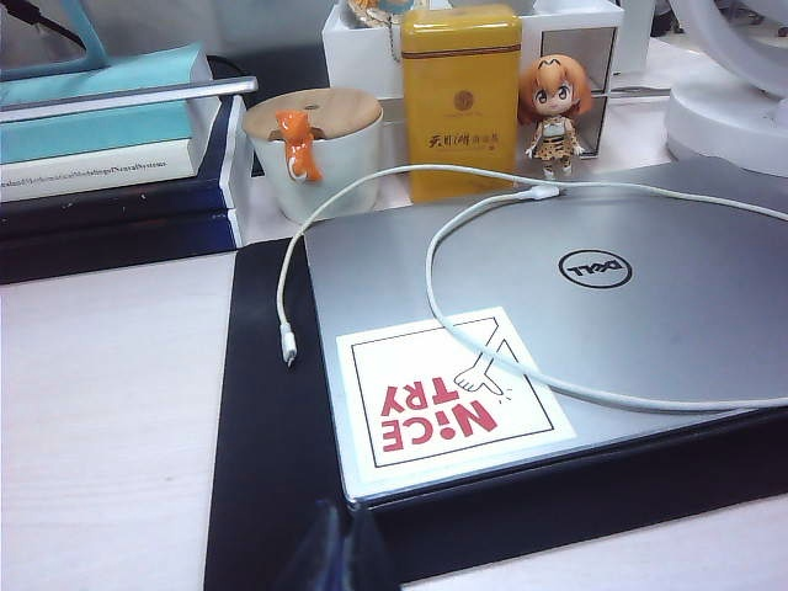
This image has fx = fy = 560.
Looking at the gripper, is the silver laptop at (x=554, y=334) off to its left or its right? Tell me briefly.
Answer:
From what I can see, right.
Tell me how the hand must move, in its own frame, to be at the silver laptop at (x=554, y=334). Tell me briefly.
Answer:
You'd move 8.4 centimetres right, 8.7 centimetres down and 17.4 centimetres forward.
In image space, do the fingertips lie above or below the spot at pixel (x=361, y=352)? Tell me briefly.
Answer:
The fingertips appear below the spot at pixel (x=361, y=352) in the picture.
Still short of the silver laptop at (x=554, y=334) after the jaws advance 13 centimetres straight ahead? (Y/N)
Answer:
Y.
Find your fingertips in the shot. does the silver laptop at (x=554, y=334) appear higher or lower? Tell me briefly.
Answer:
The silver laptop at (x=554, y=334) is higher in the shot.
